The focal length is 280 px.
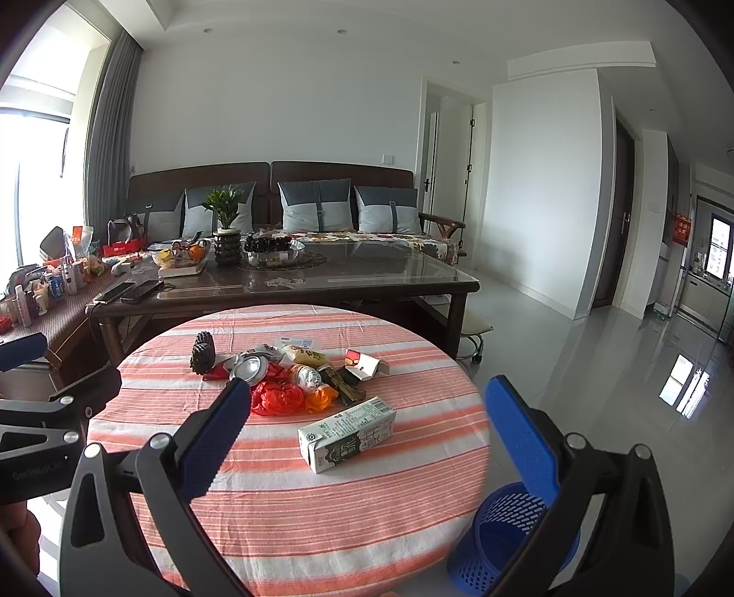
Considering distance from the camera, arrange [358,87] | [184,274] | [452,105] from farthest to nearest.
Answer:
[452,105], [358,87], [184,274]

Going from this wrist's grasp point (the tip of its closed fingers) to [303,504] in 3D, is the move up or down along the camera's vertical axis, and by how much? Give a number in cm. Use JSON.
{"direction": "down", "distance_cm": 17.7}

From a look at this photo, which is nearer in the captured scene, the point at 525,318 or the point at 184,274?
the point at 184,274

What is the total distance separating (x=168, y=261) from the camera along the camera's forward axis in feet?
2.539

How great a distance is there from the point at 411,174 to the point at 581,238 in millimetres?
1655

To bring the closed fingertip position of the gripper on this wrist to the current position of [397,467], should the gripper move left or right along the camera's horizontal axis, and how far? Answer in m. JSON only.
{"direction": "right", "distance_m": 0.037}

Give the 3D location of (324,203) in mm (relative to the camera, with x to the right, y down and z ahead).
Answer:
(-328, -790, 2099)

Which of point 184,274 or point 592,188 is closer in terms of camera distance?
point 184,274

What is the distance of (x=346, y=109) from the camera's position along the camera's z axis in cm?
207.4

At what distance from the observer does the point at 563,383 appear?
1194 millimetres

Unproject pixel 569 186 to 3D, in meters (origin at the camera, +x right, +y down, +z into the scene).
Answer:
(1.768, -1.020, 1.823)

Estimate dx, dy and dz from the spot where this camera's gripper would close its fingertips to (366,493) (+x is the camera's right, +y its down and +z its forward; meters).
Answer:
(0.000, 0.174, 0.134)

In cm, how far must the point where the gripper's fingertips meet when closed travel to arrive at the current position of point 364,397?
30.2

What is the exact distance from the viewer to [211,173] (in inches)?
73.01

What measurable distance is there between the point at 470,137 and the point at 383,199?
5.371 ft

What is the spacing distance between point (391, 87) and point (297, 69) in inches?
35.27

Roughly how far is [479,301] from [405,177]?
4.280 ft

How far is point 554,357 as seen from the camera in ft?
4.703

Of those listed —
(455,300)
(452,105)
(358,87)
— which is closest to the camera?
(455,300)

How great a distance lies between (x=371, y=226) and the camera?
2229mm

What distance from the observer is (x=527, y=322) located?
187.4cm

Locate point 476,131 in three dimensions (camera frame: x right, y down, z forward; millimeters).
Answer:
(1290, -2024, 2675)

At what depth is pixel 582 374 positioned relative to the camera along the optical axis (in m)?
1.263

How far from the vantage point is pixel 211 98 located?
1643 millimetres

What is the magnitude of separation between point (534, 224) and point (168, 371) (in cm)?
286.7

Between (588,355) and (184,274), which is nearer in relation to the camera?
(184,274)

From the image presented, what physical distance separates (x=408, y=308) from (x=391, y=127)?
1948mm
